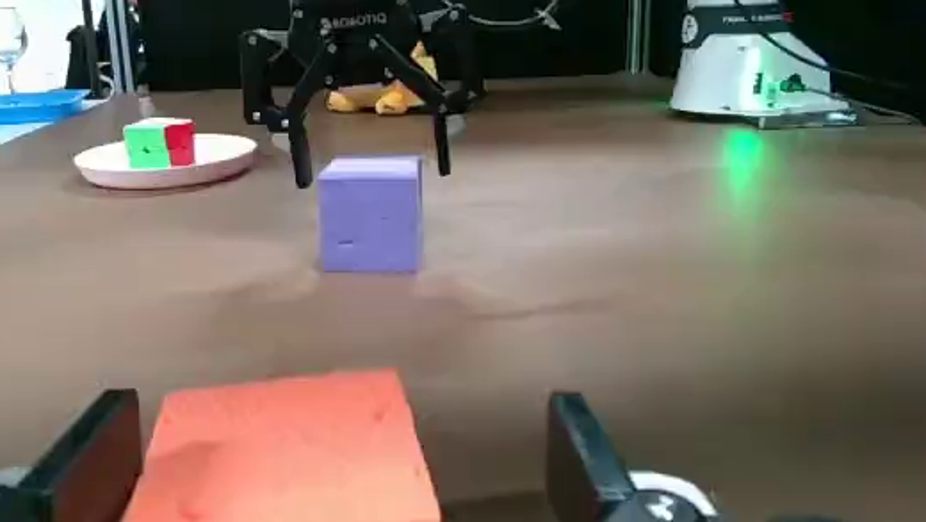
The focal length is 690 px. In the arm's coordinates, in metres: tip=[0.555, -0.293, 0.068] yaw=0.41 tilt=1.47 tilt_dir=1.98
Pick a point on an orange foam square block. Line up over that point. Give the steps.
Orange foam square block: at (287, 487)
Spot straight below the gripper: (350, 437)
Offset right in the picture: about -0.012 m
Offset up in the picture: about -0.017 m
Picture right, in the arm's axes = (cos(yaw), sin(yaw)) = (cos(0.41), sin(0.41)) = (0.917, 0.399)
Picture up, in the arm's axes = (-sin(yaw), cos(yaw)) = (-0.399, 0.917)
Move = offset right * picture right + offset up * picture up = -0.012 * (0.917, 0.399) + (-0.017) * (-0.399, 0.917) = (-0.004, -0.020) m
Goal = tip + move = (0.555, -0.293) + (-0.004, -0.020) = (0.551, -0.313) m
Distance to move = sqrt((-0.004)^2 + (-0.020)^2) = 0.02040 m
Lined up before the move (within 0.02 m)? 0.02040 >= 0.02, so no
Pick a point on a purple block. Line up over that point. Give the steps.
Purple block: at (367, 195)
Spot straight below the gripper: (350, 437)
Offset right in the picture: about -0.006 m (measured in the arm's xy plane; from this camera angle, the point appears right of the landing spot)
Offset up in the picture: about 0.259 m
Picture right, in the arm's axes = (cos(yaw), sin(yaw)) = (cos(0.41), sin(0.41)) = (0.917, 0.399)
Picture up, in the arm's axes = (-sin(yaw), cos(yaw)) = (-0.399, 0.917)
Move = offset right * picture right + offset up * picture up = -0.006 * (0.917, 0.399) + 0.259 * (-0.399, 0.917) = (-0.109, 0.235) m
Goal = tip + move = (0.555, -0.293) + (-0.109, 0.235) = (0.446, -0.058) m
Distance to move = sqrt((-0.109)^2 + 0.235^2) = 0.259 m
Lined up before the move (within 0.02 m)? 0.259 >= 0.02, so no
